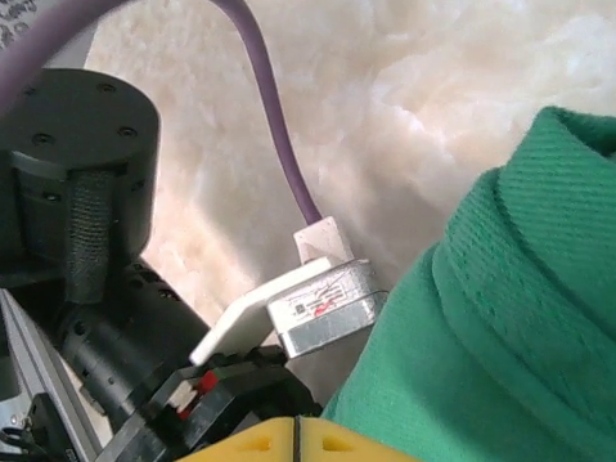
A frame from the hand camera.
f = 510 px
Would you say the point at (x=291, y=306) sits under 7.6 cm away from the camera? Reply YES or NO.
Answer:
NO
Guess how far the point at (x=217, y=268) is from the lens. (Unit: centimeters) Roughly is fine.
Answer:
33 cm
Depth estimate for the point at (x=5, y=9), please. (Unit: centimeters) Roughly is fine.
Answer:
50 cm
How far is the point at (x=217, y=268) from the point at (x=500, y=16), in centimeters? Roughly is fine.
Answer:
21 cm
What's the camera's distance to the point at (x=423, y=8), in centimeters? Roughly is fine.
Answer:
25 cm
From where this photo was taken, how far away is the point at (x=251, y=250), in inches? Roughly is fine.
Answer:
12 in
